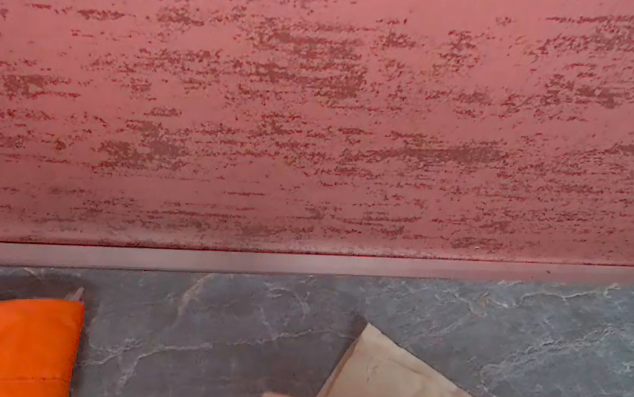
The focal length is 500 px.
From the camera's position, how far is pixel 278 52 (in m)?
0.316

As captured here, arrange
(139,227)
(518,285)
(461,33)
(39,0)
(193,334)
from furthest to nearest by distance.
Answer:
(518,285) > (139,227) > (193,334) > (461,33) > (39,0)

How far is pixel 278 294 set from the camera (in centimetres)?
44.1

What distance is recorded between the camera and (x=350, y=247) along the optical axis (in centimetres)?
48.3

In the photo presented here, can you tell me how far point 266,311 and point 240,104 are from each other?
0.173 meters

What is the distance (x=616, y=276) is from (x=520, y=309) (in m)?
0.107

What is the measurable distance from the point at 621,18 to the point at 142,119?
1.026 ft

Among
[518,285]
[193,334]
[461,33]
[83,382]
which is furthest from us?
[518,285]

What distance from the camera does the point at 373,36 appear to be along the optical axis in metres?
0.315

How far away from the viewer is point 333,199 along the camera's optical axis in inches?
17.04

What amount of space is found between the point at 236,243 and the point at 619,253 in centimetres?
36.9

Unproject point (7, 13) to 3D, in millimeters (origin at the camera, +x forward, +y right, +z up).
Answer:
(275, -189, 105)

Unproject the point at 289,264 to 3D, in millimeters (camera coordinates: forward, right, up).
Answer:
(462, -29, -55)

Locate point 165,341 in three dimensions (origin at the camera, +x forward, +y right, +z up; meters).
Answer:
(0.397, -0.125, -0.107)

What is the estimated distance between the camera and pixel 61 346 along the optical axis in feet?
1.149

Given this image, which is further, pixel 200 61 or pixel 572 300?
pixel 572 300

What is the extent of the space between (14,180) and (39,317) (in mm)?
111

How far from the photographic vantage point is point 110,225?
17.30 inches

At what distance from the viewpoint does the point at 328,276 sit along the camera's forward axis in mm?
461

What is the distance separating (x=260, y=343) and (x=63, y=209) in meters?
0.203

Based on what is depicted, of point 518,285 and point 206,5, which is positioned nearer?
point 206,5

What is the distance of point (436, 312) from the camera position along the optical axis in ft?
1.504

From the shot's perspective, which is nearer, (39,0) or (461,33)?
(39,0)
